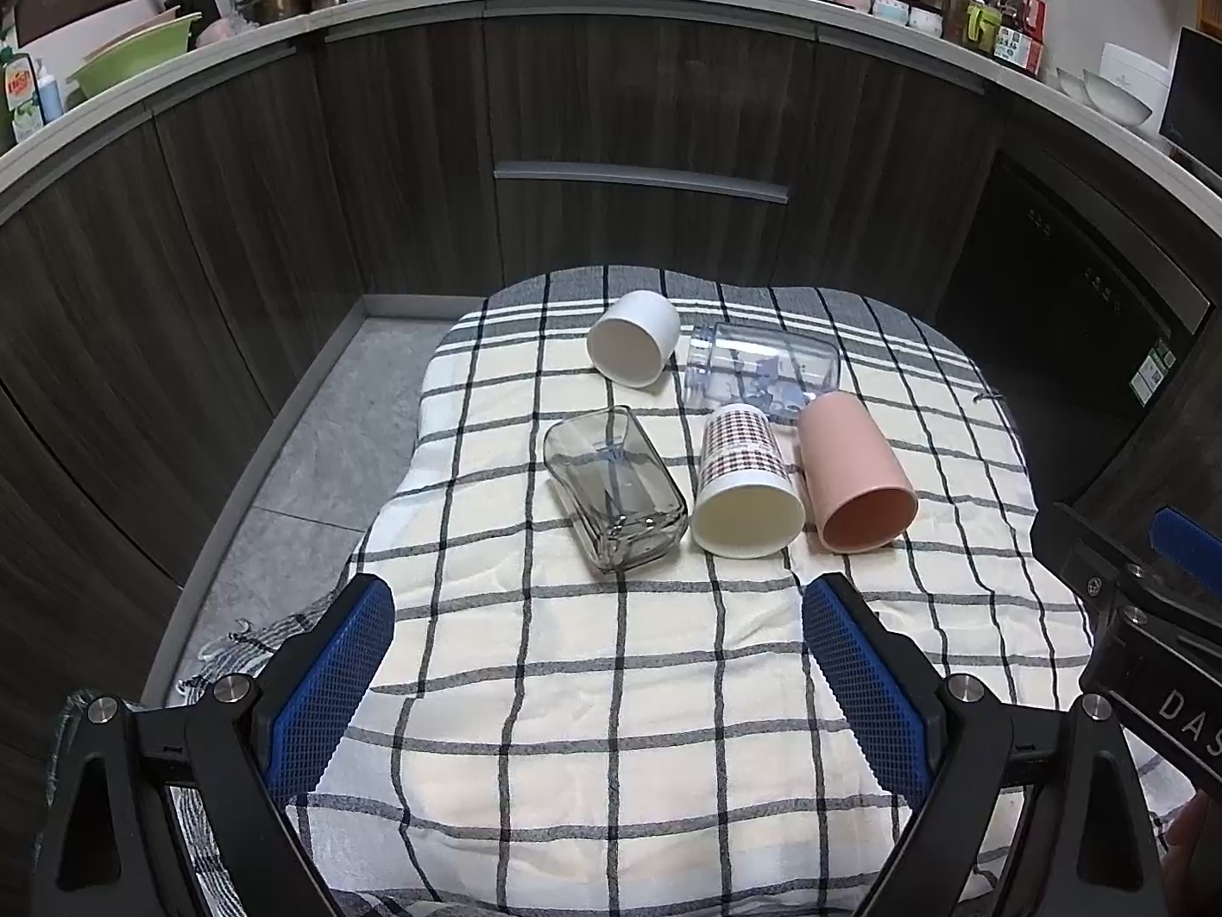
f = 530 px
[request] If a sheet were pulled sideways across the picture so it covered the pink cup at <836, 427> before the white cup at <630, 342>, which side would it come from, left or right?
[reply] right
[request] Tallying items from right to left across the image, does the pink cup at <836, 427> get tallied before the white cup at <630, 342>?
[reply] yes
